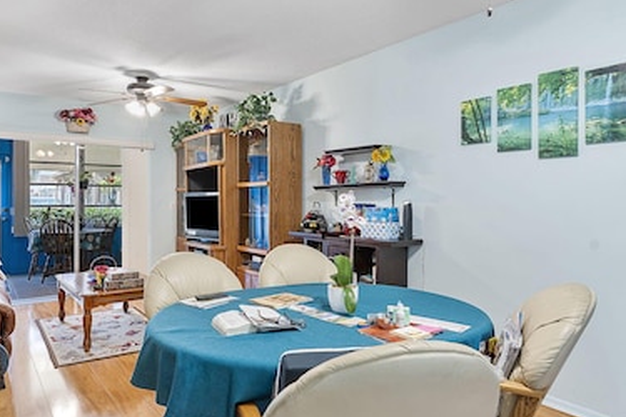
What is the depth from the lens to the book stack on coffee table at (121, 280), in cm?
381.2
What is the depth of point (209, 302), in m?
2.189
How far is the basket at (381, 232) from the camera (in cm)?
351.4
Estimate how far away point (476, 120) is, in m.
3.100
